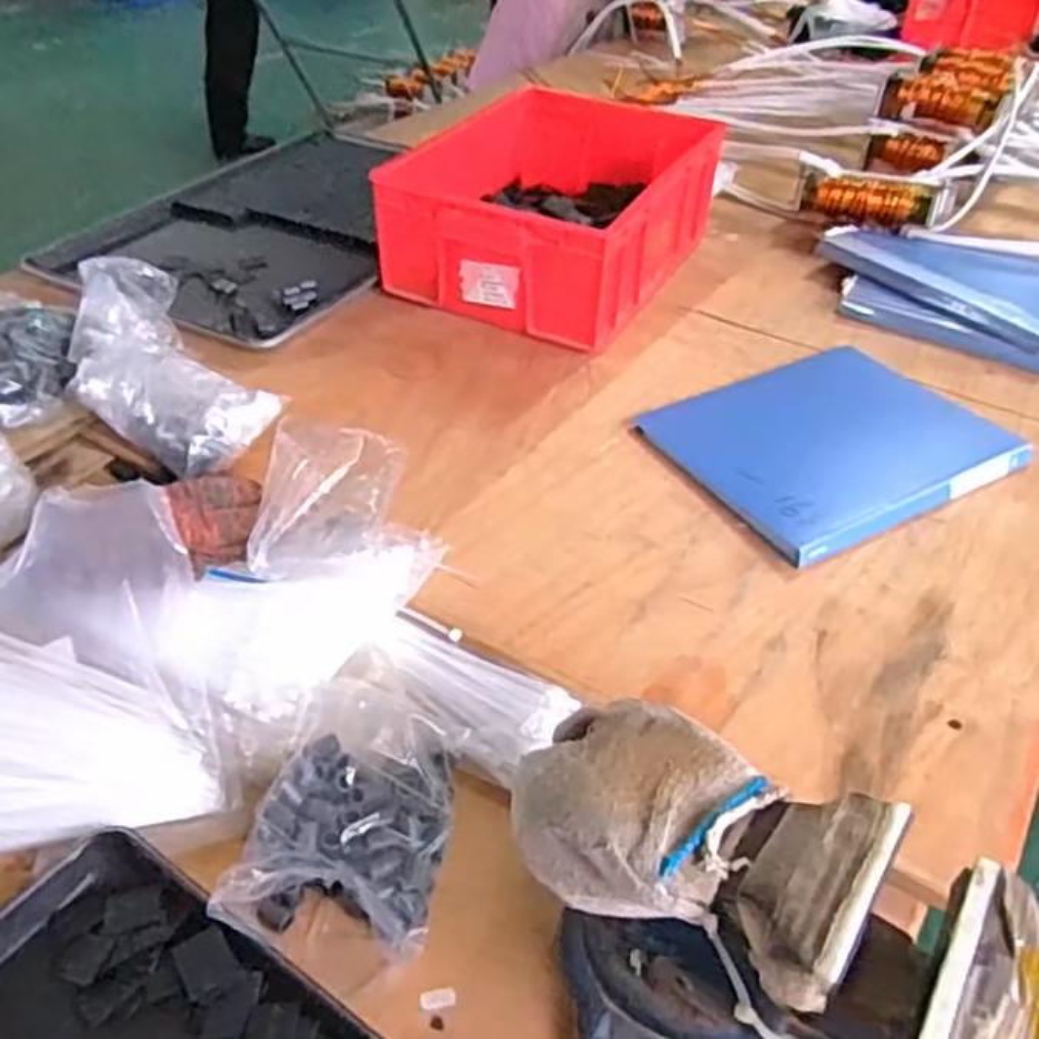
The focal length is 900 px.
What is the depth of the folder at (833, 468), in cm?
88.8
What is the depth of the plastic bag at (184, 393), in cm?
88.3
